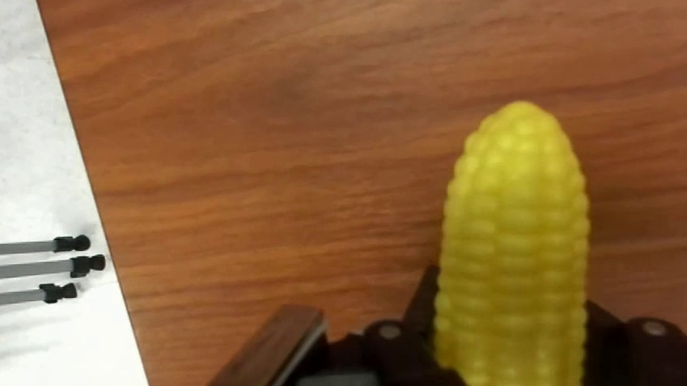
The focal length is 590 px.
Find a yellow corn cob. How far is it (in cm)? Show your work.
Position in the image: (515, 236)
Edge pixels: (440, 263), (585, 269)
Size in the image = √((585 − 440)² + (269 − 263)²) = 145 px
Actual size ≈ 3.3 cm
Distance from the camera = focal length × actual size ÷ size in the image = 590 × 3.3 ÷ 145 = 13.4 cm
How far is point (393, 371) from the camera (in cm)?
11.0
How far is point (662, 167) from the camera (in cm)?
15.9
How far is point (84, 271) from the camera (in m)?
1.05
